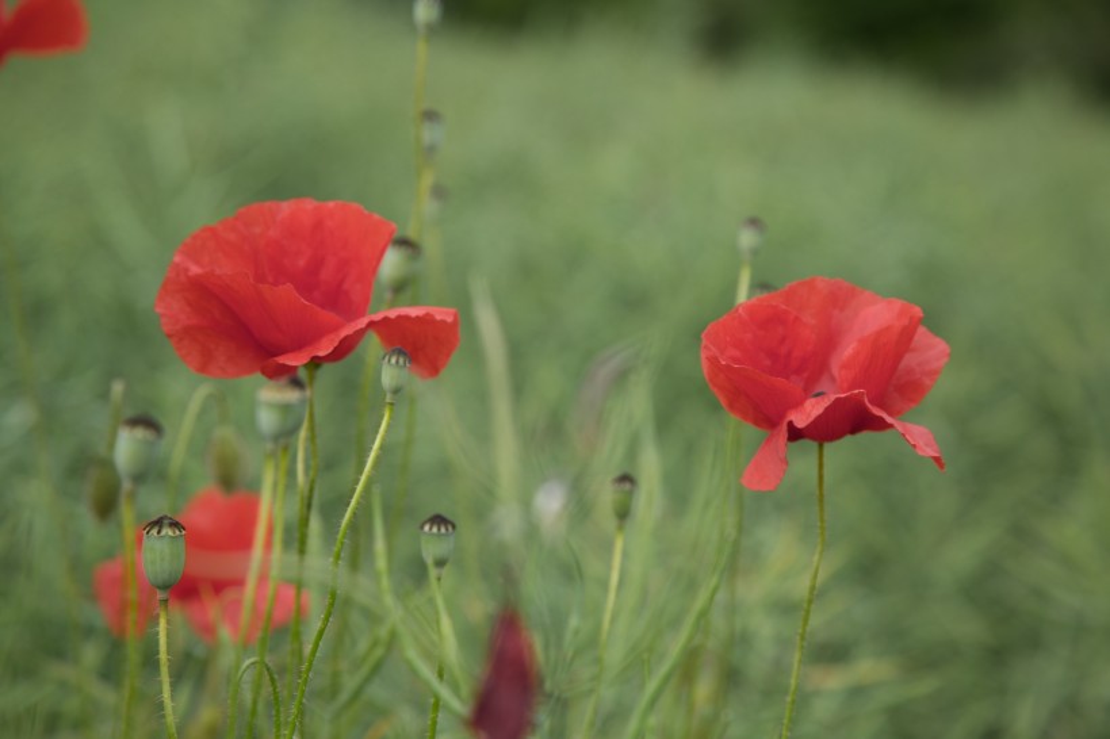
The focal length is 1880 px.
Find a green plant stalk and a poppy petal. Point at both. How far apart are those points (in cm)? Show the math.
Green plant stalk: at (302, 520), depth ~ 46.0 cm
Poppy petal: at (876, 348), depth ~ 44.9 cm
Offset in the image plane ~ 14.5 cm
Depth offset = 46.0 - 44.9 = 1.1 cm
Total distance = sqrt(offset in the image plane**2 + depth offset**2) = sqrt(14.5**2 + 1.1**2) = 14.5 cm
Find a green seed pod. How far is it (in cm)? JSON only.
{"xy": [163, 554], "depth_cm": 42.3}
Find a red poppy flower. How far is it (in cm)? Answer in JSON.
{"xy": [290, 294], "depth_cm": 44.6}
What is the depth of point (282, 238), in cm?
47.3
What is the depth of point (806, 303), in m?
0.478
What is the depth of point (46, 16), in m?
0.573
